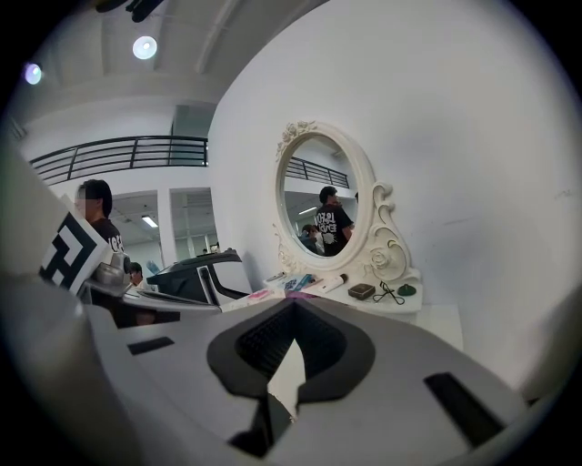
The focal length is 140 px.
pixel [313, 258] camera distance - 62 cm.
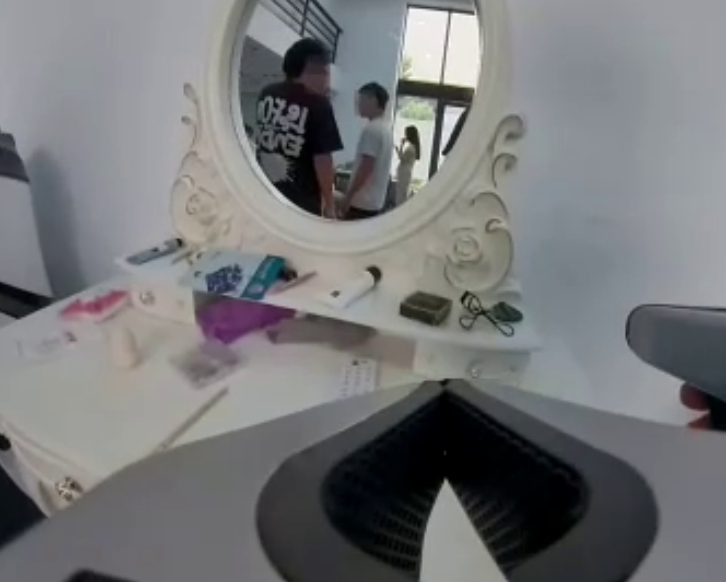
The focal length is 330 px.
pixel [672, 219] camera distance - 43 cm.
